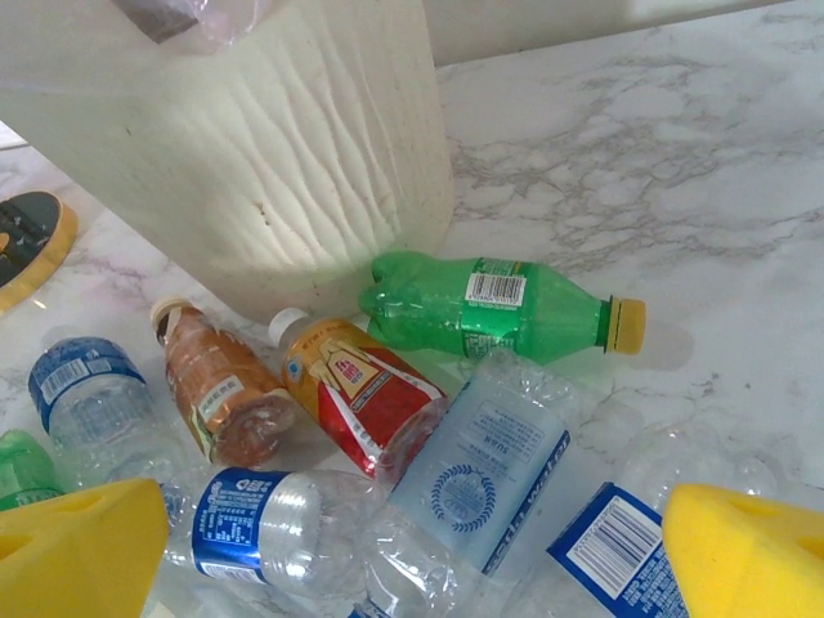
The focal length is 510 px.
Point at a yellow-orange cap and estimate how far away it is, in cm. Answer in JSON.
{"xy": [627, 318], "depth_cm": 26.4}
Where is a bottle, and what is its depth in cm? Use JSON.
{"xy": [468, 308], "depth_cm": 27.6}
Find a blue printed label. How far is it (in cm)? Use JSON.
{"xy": [610, 547], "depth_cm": 20.1}
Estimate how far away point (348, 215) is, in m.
0.289
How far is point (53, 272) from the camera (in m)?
0.492
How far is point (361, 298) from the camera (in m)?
0.309
